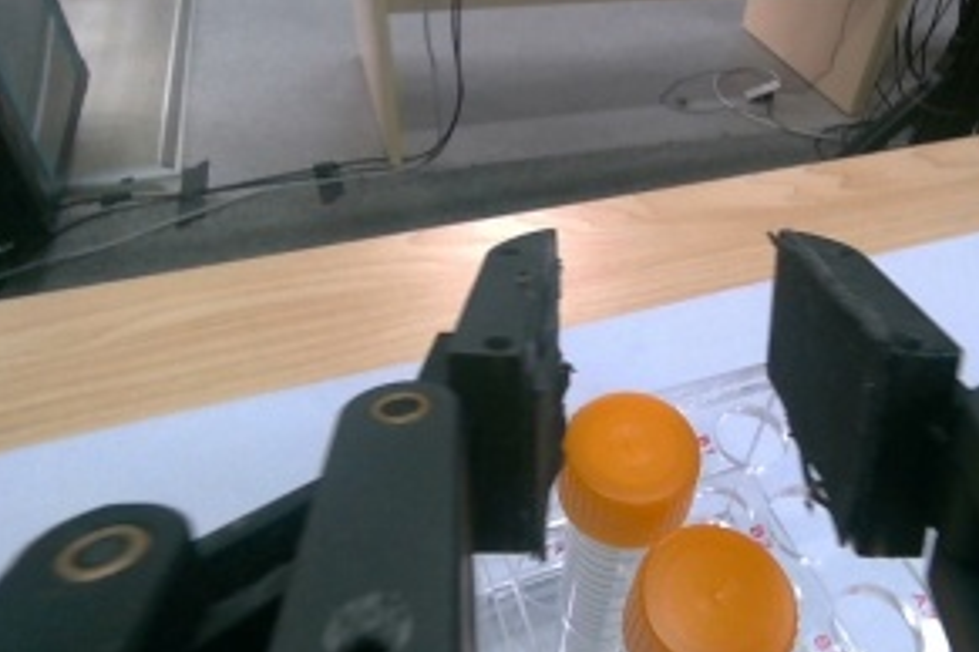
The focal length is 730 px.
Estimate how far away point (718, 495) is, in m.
0.24
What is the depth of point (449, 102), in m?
1.73
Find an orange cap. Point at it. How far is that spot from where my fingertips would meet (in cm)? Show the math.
Where the fingertips would meet: pixel (655, 294), depth ≈ 11.2 cm
Orange cap: pixel (630, 445), depth ≈ 10.7 cm
Ahead = object depth - fingertip depth = 10.7 - 11.2 = -0.5 cm
Right of the fingertips ≈ -0.4 cm
Down from the fingertips ≈ 2.2 cm
Straight-line distance = sqrt(ahead^2 + right^2 + down^2) = sqrt((-0.5)^2 + (-0.4)^2 + 2.2^2) = 2.3 cm
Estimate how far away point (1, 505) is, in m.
0.22
